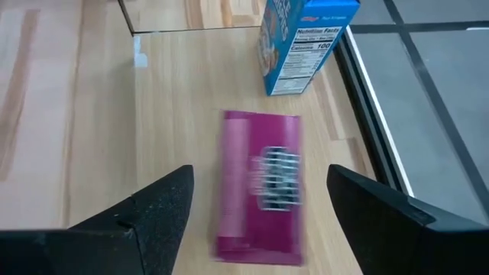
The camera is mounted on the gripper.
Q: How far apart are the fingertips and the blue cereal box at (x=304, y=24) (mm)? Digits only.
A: 126
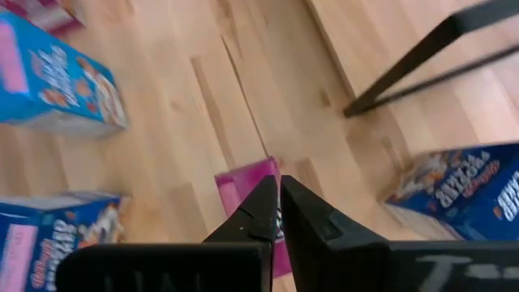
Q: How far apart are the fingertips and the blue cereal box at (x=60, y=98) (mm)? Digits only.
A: 204
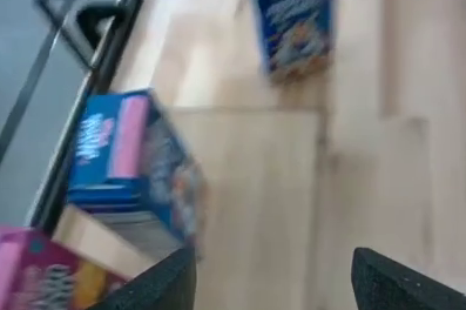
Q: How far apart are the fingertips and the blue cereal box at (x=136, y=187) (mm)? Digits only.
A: 115
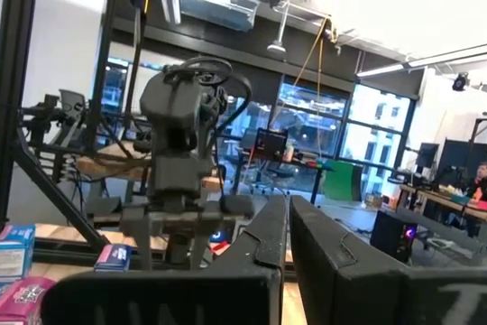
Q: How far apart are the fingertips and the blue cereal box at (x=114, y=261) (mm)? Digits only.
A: 429
